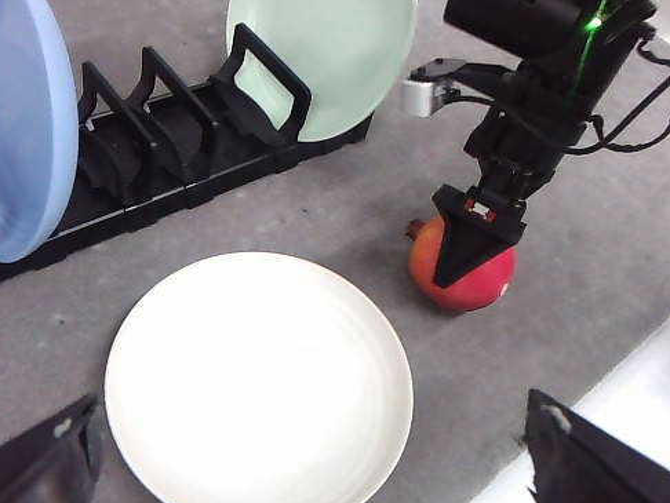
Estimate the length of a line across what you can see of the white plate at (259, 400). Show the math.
True size: about 20.4 cm
Edge pixels: (106, 395), (411, 395)
Size in pixels = 411 - 106 = 305 px
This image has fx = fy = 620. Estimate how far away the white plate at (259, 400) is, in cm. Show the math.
Depth = focal length * true size / size in pixels = 620 * 20.4 / 305 = 41.5 cm
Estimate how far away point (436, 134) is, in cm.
64.8
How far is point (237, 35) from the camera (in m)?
0.568
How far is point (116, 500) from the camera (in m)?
0.382
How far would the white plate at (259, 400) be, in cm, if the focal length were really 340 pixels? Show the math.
Depth = focal length * true size / size in pixels = 340 * 20.4 / 305 = 22.7 cm
